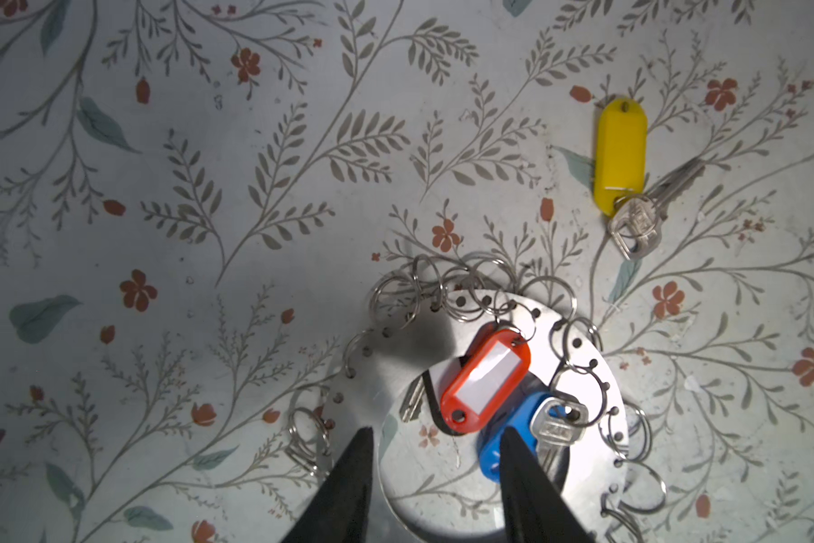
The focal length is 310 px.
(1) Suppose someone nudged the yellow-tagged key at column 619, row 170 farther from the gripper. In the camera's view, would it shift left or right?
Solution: Right
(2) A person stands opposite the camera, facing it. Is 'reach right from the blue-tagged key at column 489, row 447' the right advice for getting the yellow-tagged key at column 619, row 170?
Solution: No
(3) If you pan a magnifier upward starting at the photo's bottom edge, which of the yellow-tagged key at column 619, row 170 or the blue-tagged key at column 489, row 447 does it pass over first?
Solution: The blue-tagged key
